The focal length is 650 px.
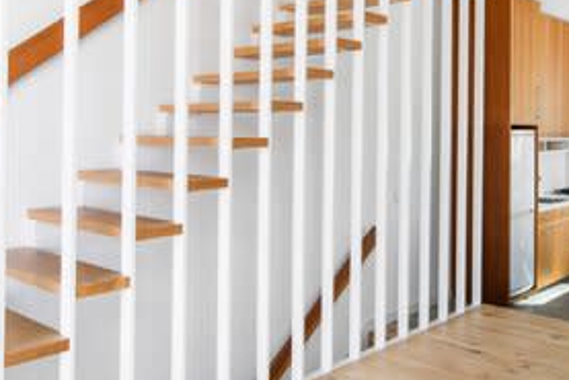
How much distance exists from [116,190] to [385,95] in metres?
1.53

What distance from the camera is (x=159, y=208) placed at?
11.9 feet

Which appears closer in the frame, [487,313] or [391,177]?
[487,313]

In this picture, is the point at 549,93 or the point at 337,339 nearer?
the point at 337,339

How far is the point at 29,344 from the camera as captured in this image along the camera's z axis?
2.36m

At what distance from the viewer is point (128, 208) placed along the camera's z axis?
8.56 ft

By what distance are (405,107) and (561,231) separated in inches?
125

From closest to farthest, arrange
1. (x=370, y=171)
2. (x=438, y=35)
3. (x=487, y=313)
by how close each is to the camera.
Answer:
(x=487, y=313), (x=370, y=171), (x=438, y=35)

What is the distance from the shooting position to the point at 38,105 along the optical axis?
3164 millimetres

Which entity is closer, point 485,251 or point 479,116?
point 479,116

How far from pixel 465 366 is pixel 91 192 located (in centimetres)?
209

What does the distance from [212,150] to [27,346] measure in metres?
1.74

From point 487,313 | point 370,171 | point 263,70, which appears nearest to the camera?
point 263,70

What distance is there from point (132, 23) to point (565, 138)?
5.24m

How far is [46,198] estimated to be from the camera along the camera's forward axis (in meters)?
3.23

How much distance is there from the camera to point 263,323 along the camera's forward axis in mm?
3109

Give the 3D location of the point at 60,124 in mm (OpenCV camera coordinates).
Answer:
(-1025, -316, 3248)

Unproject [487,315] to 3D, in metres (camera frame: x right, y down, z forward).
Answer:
(1.36, 0.84, 4.21)

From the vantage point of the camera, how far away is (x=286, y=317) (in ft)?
14.2

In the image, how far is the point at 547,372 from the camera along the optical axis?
321cm

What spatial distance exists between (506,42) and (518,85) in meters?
0.41

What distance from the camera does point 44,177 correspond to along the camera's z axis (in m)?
3.21

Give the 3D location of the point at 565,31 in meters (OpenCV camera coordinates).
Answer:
(3.00, -1.69, 6.47)
